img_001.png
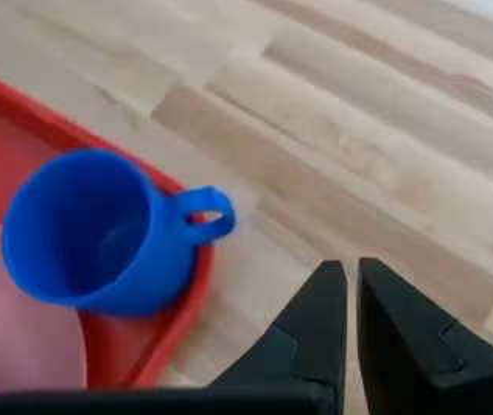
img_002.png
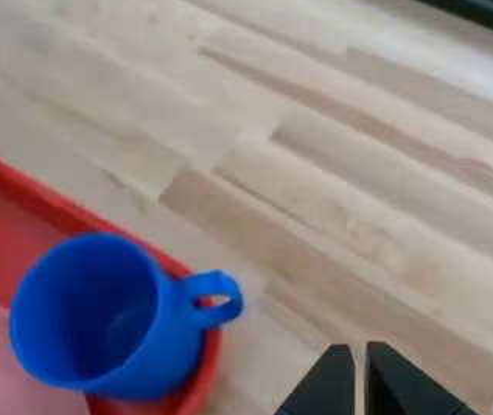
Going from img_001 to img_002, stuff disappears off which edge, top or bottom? Bottom.
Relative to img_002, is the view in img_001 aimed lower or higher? Lower.
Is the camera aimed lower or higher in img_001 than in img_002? Lower.
